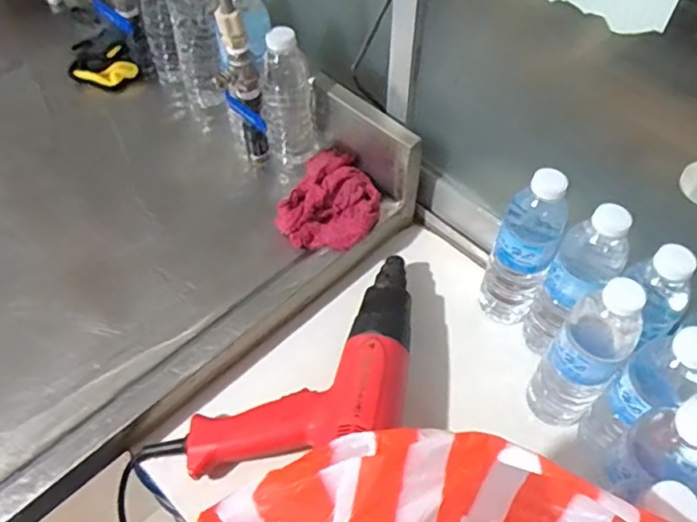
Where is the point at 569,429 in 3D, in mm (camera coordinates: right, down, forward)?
(224, 171, 584)

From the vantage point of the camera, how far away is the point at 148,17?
782 millimetres

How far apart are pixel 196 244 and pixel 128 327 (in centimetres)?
13.4

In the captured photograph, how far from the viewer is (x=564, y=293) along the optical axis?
546 millimetres

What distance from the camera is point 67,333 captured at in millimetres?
615

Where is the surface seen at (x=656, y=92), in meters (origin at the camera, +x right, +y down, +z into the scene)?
(0.356, -0.195, 0.659)

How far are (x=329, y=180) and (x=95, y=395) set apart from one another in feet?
1.076

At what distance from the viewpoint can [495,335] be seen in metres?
0.654

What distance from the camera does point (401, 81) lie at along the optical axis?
64.3 centimetres

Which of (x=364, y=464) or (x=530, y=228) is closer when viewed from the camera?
(x=364, y=464)

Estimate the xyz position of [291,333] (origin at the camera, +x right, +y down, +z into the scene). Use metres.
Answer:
(-0.061, 0.080, 0.656)

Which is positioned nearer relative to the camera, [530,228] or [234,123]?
[530,228]

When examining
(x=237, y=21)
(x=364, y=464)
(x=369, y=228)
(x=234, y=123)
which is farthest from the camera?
(x=234, y=123)

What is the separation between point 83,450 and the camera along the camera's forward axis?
1.760 ft

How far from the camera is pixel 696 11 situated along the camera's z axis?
24.26 inches

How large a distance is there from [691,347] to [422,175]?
1.232 feet

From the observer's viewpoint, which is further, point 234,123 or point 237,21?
point 234,123

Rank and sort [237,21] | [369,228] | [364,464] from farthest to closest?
[369,228], [237,21], [364,464]

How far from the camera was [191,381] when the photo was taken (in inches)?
23.28

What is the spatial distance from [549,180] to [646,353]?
17.0 cm

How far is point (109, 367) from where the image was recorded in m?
0.590

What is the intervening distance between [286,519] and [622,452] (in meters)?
0.273

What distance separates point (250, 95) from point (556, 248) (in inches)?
15.02
